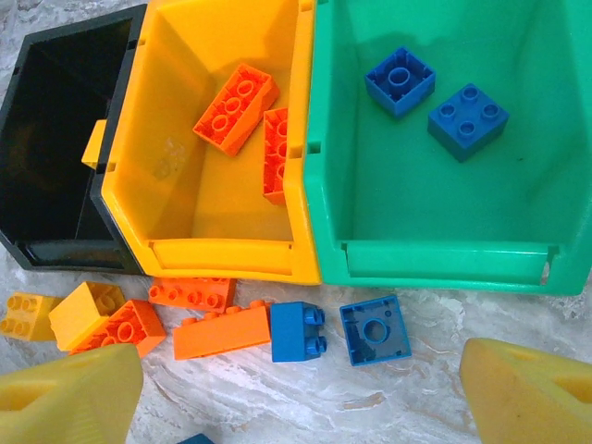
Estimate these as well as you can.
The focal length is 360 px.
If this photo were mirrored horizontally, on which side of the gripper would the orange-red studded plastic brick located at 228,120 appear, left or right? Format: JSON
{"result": "right"}
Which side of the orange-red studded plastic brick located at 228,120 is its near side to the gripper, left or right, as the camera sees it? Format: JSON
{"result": "right"}
